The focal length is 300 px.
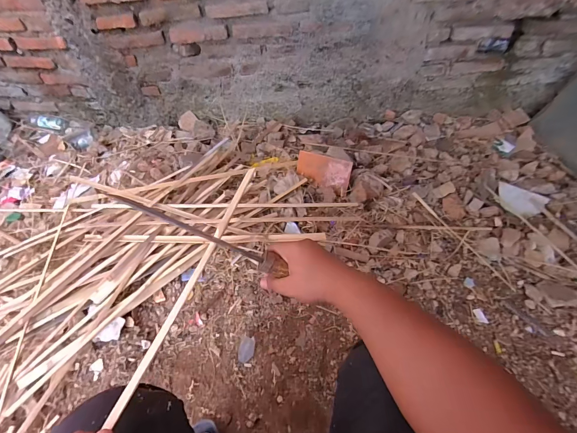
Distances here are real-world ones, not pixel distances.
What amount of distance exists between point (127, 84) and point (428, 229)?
1.294 meters

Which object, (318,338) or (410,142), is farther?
(410,142)

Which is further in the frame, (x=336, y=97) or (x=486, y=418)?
(x=336, y=97)

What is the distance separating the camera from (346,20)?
1.105m

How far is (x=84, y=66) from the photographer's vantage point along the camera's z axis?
3.921 ft

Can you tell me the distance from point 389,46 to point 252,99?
58.1 centimetres

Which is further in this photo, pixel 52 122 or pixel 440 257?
pixel 52 122

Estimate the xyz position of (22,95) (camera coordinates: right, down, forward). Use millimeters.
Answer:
(-1178, -535, 1347)

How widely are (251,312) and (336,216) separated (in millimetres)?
422

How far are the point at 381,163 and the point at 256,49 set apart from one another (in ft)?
2.166

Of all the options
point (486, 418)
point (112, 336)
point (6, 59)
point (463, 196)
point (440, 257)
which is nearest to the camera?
point (486, 418)

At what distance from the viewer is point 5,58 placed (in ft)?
3.986

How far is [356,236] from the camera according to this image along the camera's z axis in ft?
3.162

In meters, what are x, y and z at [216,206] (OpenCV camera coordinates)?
(-0.238, -0.033, 0.999)

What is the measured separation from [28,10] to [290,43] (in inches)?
36.84

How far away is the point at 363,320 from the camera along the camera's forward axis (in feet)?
1.158

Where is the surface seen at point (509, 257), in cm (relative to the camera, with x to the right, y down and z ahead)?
(68.8, 12.8, 94.4)

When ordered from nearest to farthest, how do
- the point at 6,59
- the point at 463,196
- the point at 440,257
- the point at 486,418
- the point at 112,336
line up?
1. the point at 486,418
2. the point at 112,336
3. the point at 440,257
4. the point at 463,196
5. the point at 6,59

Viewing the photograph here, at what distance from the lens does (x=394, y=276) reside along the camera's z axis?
934mm

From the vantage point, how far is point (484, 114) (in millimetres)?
1401

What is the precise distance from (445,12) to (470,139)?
496 mm

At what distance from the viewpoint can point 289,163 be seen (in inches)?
45.61

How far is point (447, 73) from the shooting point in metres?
1.282
